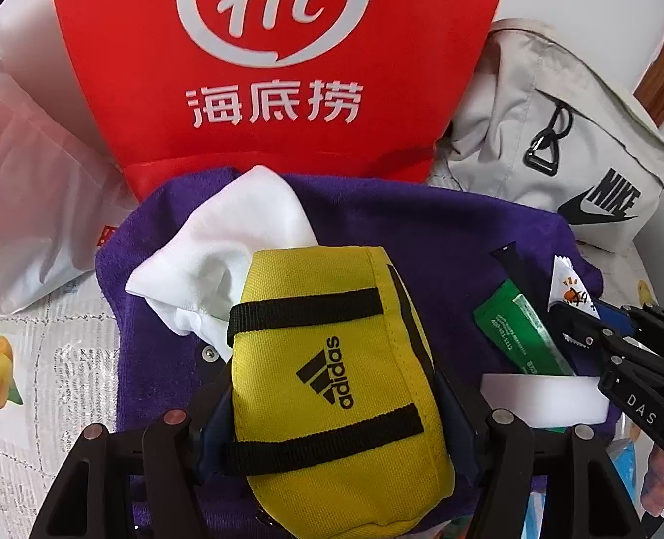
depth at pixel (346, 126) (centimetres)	16.4
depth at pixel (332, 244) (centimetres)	20.7
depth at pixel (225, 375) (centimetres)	9.4
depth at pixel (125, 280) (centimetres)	14.4
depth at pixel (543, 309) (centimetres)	20.5
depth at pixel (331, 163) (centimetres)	19.0
